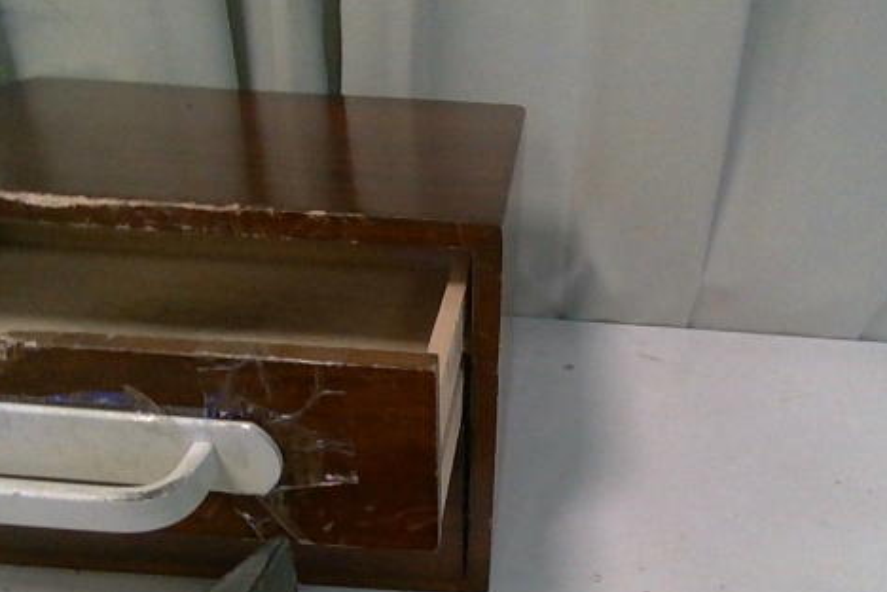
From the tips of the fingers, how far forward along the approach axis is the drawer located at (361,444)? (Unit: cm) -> 13.1
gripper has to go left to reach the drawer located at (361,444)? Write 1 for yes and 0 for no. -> 1
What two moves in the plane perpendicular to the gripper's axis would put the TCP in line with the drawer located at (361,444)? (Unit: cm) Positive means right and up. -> [-6.4, -7.2]
